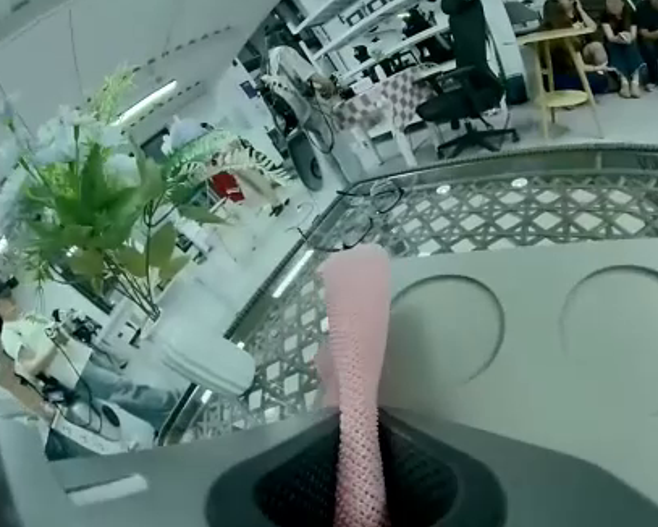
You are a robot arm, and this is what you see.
Straight-line distance, point (354, 96) to point (535, 122)?
A) 0.7 metres
B) 1.0 metres
C) 1.5 metres
=> C
Can you tell how far point (280, 199) is from the camera?
A) 3.6 metres
B) 5.8 metres
=> A
When you look at this picture and think about how far things are from the camera, which would you say is nearer, point (354, 96) or point (262, 128)?
A) point (262, 128)
B) point (354, 96)
=> B
Is point (320, 88) at less than 2 metres from the camera?
A) Yes
B) No
=> A
Identify whichever of point (535, 122) and point (531, 81) lies farther from the camera.
A) point (531, 81)
B) point (535, 122)
=> A
what is distance of point (358, 117) to the camera
A) 3.4 metres
B) 1.6 metres
=> B
